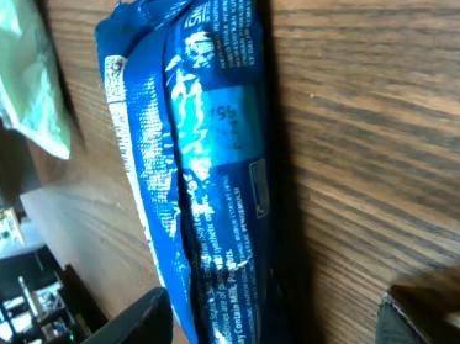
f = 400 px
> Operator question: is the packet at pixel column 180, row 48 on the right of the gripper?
No.
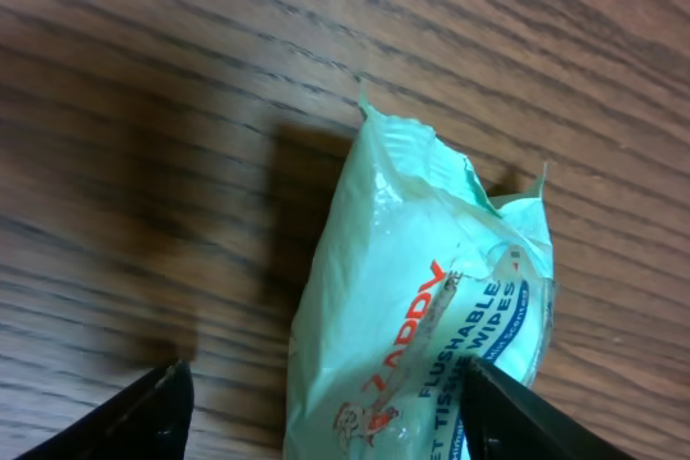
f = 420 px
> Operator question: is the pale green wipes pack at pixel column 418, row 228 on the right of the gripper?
Yes.
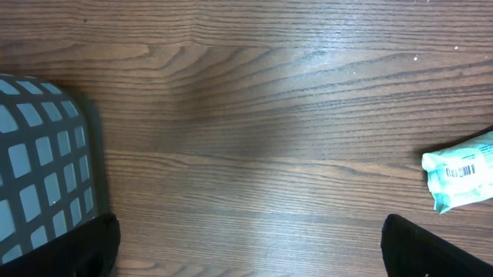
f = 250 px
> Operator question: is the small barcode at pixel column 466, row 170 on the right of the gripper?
Yes.
